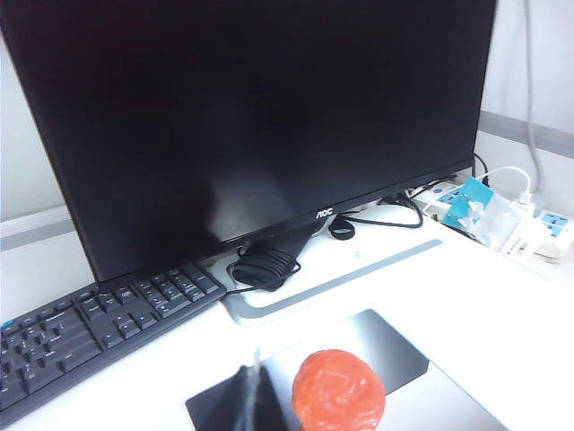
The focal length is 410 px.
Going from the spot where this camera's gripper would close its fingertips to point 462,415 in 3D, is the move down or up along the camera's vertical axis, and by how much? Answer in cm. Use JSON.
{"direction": "down", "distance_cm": 14.1}

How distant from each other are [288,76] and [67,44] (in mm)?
193

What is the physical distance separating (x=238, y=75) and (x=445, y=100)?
28.9cm

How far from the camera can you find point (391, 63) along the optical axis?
0.462m

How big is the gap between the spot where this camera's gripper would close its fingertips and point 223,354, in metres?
0.376

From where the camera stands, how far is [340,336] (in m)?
0.457

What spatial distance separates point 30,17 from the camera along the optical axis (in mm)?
294

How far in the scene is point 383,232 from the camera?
0.644 meters

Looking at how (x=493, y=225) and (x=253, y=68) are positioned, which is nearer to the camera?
(x=253, y=68)

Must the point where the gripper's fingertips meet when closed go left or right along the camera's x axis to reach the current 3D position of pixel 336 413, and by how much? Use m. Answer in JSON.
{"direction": "right", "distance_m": 0.041}

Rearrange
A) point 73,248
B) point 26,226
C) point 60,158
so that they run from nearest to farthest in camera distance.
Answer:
point 60,158 → point 26,226 → point 73,248

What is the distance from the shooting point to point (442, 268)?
557 millimetres

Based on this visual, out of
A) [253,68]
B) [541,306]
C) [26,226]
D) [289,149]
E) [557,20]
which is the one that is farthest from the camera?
[557,20]

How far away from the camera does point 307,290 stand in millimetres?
525

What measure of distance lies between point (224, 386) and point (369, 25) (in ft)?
1.297

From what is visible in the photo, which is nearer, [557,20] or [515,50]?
[557,20]

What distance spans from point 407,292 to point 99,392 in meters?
0.366

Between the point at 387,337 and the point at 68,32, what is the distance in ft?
1.351

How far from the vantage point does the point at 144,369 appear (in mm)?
434

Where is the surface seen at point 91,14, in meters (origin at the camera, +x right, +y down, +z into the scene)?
(-0.155, -0.153, 0.311)

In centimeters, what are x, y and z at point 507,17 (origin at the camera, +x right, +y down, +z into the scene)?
(36.6, -34.2, 70.3)

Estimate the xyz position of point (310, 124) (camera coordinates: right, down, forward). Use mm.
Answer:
(18, -101, 448)

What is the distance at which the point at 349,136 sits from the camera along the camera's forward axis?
1.585 feet

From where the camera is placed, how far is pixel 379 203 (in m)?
0.726

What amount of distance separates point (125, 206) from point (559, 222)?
2.213 ft

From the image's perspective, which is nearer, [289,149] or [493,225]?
[289,149]

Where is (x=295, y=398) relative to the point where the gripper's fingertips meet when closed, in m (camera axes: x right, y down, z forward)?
(0.010, 0.109, 0.235)
